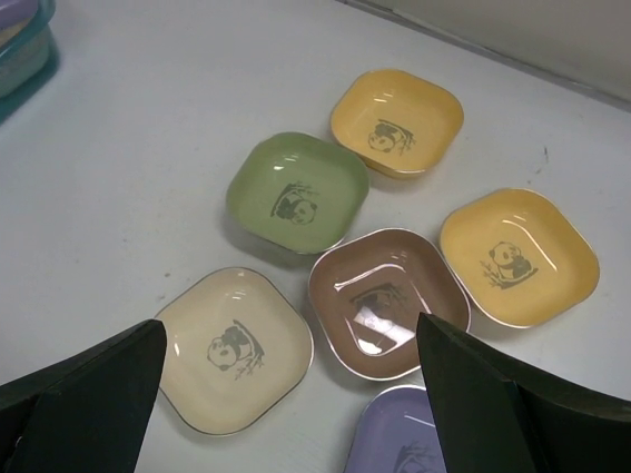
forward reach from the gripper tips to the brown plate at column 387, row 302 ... 188 mm
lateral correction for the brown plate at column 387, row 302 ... right
